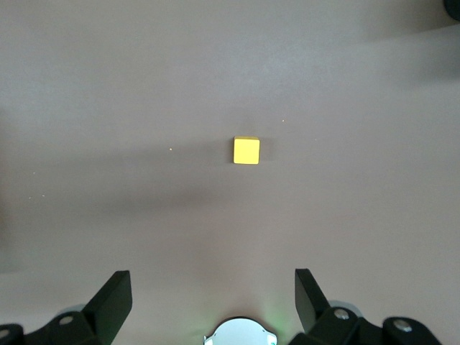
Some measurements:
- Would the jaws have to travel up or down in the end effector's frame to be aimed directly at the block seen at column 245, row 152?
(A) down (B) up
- B
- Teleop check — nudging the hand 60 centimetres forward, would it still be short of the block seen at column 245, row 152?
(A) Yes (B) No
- B
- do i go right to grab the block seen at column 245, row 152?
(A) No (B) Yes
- B
